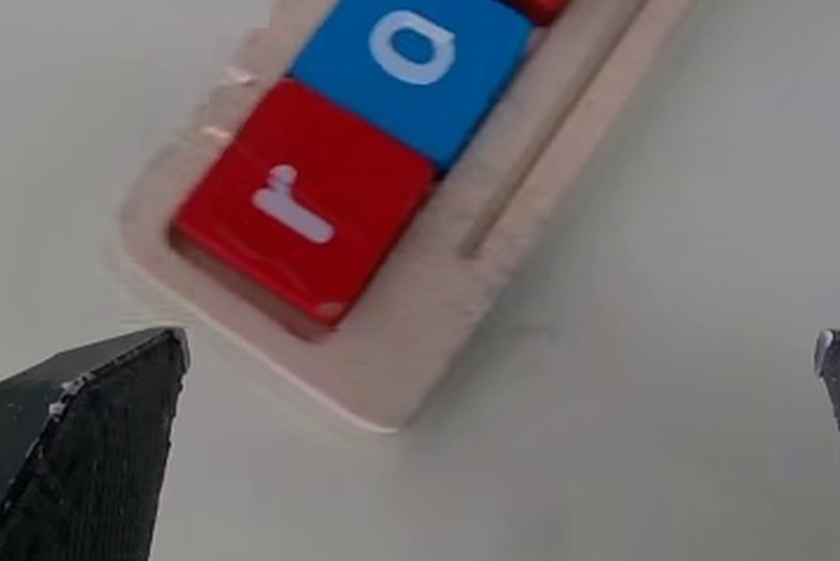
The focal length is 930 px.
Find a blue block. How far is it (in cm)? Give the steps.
Location: (416, 50)
Endpoints: (339, 4), (495, 99)
Size in pixels = sqrt((495 - 339)**2 + (99 - 4)**2) = 183 px
Actual size ~ 3.1 cm
Distance from the camera = focal length * actual size / size in pixels = 930 * 3.1 / 183 = 15.8 cm
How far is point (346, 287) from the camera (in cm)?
14.5
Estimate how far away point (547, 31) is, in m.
0.161
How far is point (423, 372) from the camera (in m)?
0.147
